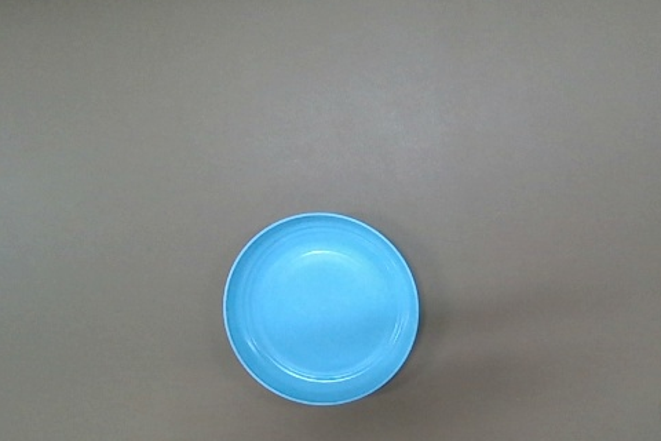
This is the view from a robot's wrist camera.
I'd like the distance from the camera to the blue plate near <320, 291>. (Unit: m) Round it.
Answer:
0.55
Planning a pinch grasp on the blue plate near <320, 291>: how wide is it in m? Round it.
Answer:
0.20
